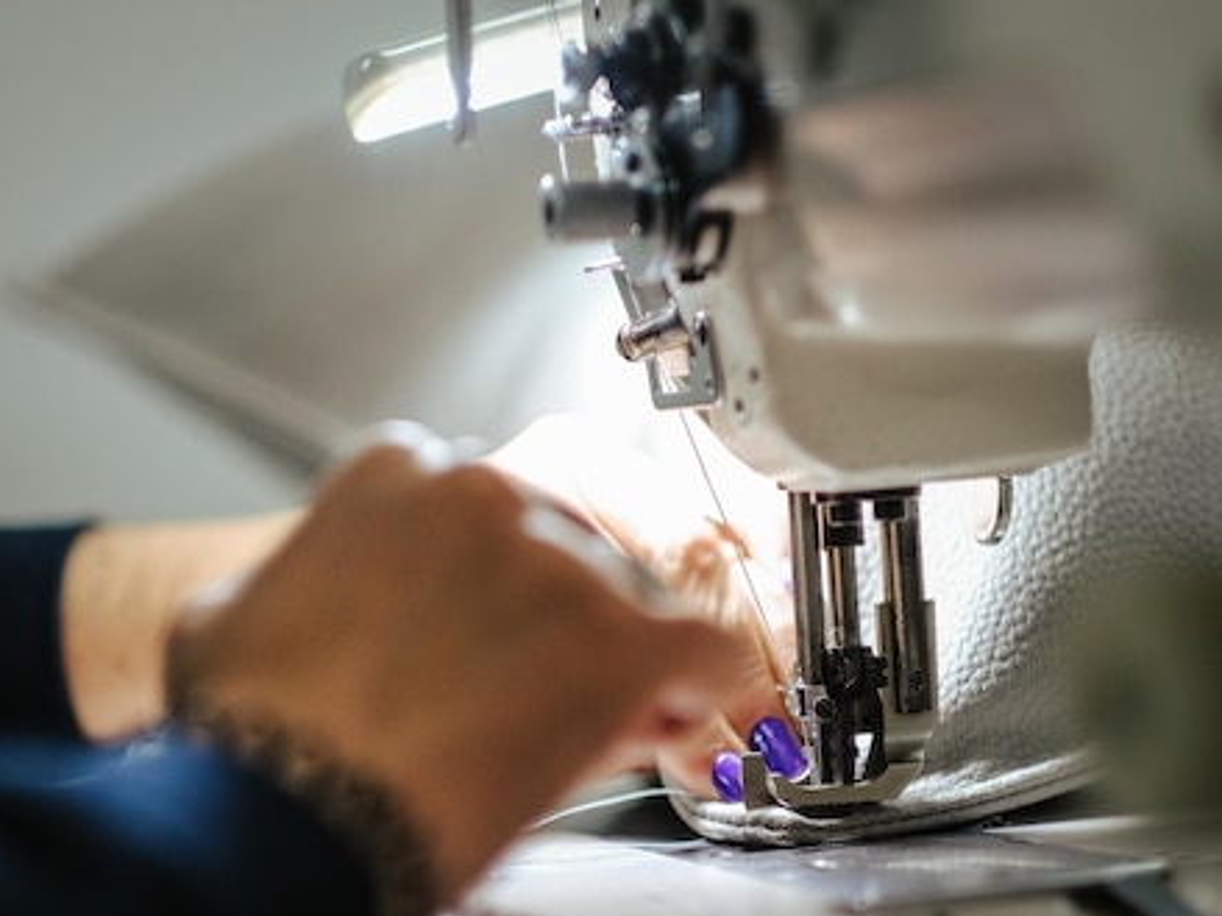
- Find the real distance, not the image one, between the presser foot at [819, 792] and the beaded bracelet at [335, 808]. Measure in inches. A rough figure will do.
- 7 inches
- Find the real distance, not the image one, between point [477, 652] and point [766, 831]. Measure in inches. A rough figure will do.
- 7 inches
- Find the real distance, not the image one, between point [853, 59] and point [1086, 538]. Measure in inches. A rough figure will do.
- 7 inches
